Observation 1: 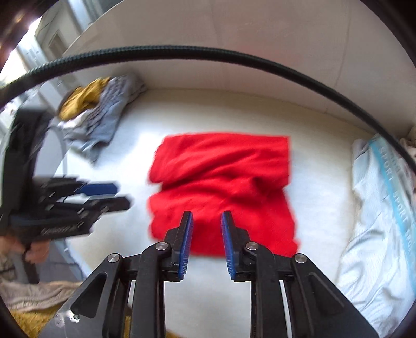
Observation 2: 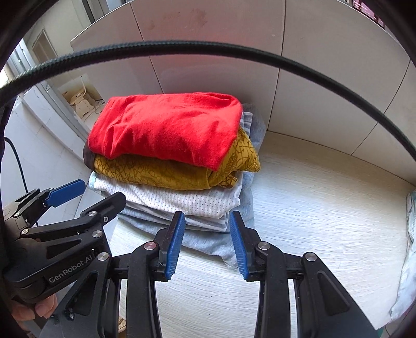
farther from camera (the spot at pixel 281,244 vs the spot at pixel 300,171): The spot at pixel 300,171
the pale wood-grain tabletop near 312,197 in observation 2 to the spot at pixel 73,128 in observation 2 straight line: 711 millimetres
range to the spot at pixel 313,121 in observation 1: 190 millimetres
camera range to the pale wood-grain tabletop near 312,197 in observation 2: 200 millimetres
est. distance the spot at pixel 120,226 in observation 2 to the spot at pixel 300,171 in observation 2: 316 millimetres
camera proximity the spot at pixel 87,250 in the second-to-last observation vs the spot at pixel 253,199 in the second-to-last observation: The spot at pixel 253,199 in the second-to-last observation
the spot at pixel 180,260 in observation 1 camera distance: 70 millimetres
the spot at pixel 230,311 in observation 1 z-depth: 125 millimetres
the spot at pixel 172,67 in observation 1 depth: 261 millimetres
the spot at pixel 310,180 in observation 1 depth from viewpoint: 161 millimetres
